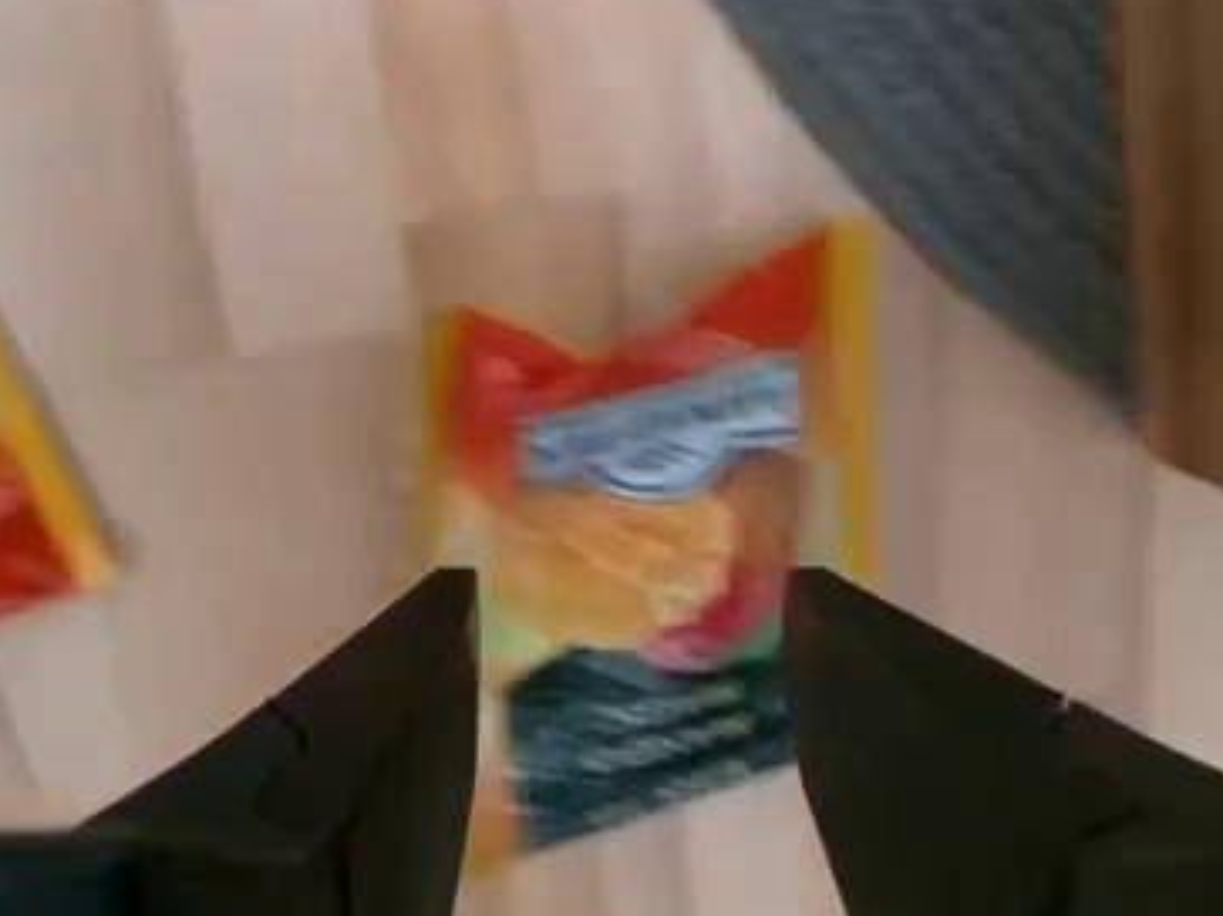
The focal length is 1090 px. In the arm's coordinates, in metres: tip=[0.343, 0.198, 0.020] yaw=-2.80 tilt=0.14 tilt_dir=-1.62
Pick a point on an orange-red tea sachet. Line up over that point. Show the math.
Orange-red tea sachet: pixel (645, 530)
Going straight down, the gripper lands at: (615, 558)
Offset right in the picture ≈ 0.003 m
Offset up in the picture ≈ 0.003 m
Picture right, in the arm's axes = (cos(yaw), sin(yaw)) = (cos(-2.80), sin(-2.80)) = (-0.942, -0.335)
Picture up, in the arm's axes = (-sin(yaw), cos(yaw)) = (0.335, -0.942)
Move = offset right * picture right + offset up * picture up = 0.003 * (-0.942, -0.335) + 0.003 * (0.335, -0.942) = (-0.002, -0.004) m
Target = tip + move = (0.343, 0.198) + (-0.002, -0.004) = (0.341, 0.194) m
Length of the move = sqrt((-0.002)^2 + (-0.004)^2) = 0.004 m
Already lined up (within 0.02 m)? 0.004 < 0.02, so yes
